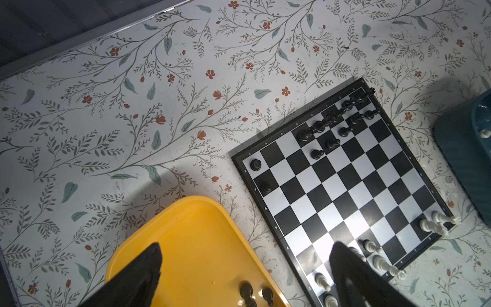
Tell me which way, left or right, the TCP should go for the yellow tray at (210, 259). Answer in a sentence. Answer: The lateral correction needed for the yellow tray at (210, 259) is to the left.
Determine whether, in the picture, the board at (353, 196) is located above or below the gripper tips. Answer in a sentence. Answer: In the picture, the board at (353, 196) is above the gripper tips.
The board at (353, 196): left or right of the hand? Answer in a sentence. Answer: In the photo, the board at (353, 196) is found to the right of the gripper.
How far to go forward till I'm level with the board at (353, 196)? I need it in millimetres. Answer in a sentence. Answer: To be level with the board at (353, 196), the gripper must still advance 162 millimetres.
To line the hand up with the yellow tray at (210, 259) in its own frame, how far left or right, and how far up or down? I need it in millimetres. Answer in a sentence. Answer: In the gripper's own frame, pointing the fingers straight at the yellow tray at (210, 259) calls for a shift of 52 millimetres left and 171 millimetres down.
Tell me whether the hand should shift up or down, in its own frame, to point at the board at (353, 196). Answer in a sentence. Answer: In the gripper's frame, pointing straight at the board at (353, 196) requires the gripper to move down.
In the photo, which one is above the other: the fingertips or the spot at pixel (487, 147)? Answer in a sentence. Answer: The spot at pixel (487, 147) appears above the fingertips in the photo.
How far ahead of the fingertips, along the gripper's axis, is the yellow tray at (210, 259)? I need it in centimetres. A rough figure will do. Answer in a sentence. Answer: To be level with the yellow tray at (210, 259), the gripper must still advance 11 centimetres.
